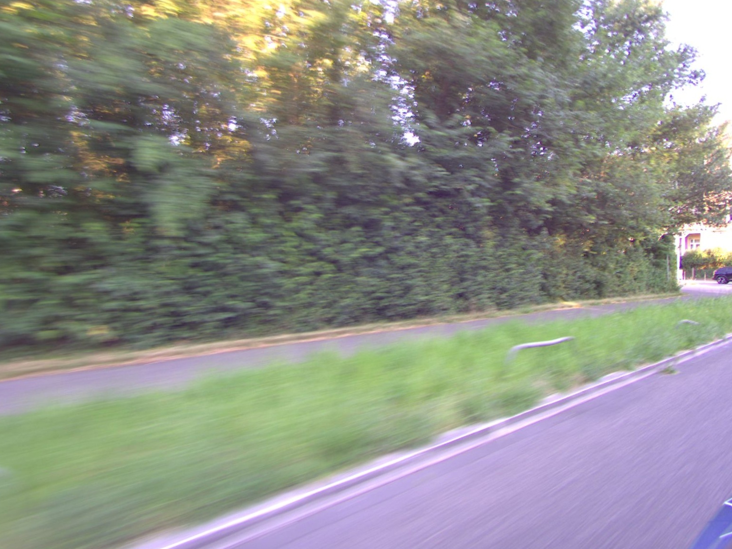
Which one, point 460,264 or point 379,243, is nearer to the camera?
point 379,243

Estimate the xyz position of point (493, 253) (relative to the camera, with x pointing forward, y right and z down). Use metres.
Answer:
(13.33, 3.57, -0.56)

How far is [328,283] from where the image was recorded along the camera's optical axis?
963cm

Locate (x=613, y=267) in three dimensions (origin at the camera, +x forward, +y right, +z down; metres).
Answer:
(19.42, 10.05, -0.26)

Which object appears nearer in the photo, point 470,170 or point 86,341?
point 86,341

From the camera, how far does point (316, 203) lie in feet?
30.5

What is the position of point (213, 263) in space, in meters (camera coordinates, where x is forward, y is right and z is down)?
(7.95, -2.57, -0.19)

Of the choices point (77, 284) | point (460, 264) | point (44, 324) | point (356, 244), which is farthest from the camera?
point (460, 264)

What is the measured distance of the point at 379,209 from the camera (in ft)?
32.2

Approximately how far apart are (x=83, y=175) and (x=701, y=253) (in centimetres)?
6374

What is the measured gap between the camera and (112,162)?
6965 mm

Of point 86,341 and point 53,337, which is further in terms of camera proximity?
point 53,337

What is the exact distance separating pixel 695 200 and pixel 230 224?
24.9m

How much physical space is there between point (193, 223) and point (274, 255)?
1.55 metres

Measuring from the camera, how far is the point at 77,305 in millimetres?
7055

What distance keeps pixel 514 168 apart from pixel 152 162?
10005 mm

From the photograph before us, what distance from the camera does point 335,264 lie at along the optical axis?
9.74m

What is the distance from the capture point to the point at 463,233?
41.6 ft

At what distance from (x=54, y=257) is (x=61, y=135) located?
1.78 m

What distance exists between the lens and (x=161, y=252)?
6.91 meters

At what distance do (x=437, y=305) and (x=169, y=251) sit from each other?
6.43m

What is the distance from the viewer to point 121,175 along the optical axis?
750 centimetres

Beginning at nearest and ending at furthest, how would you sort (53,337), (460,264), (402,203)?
(53,337) < (402,203) < (460,264)
